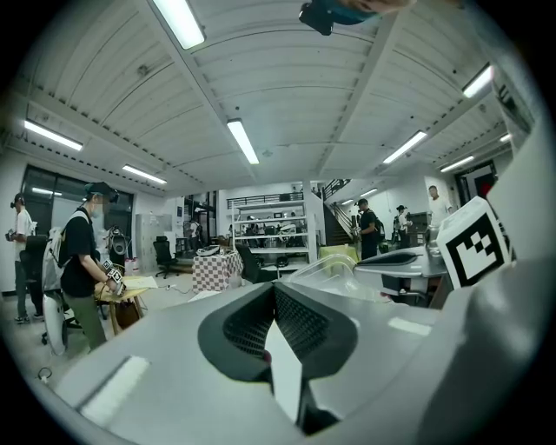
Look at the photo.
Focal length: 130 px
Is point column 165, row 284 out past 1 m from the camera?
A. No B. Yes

B

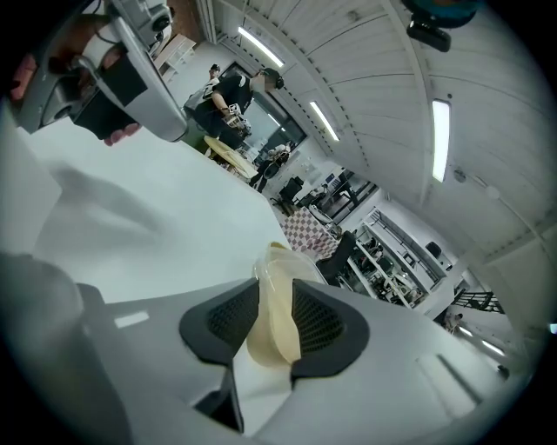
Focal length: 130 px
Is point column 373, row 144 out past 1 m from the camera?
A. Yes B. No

A

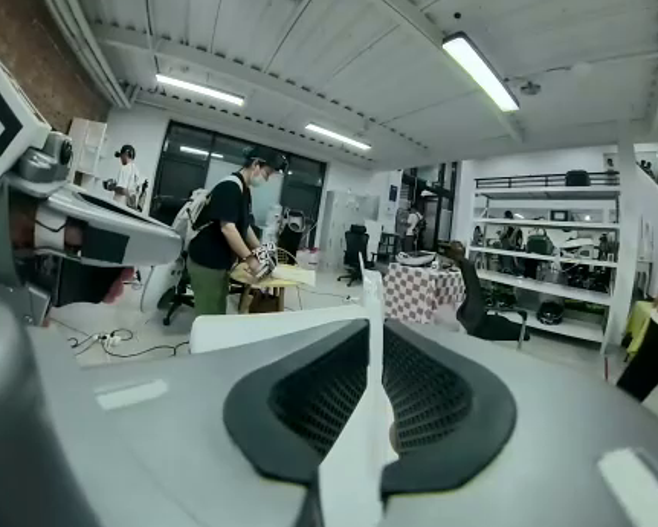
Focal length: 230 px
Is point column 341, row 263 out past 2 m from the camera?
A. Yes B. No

A

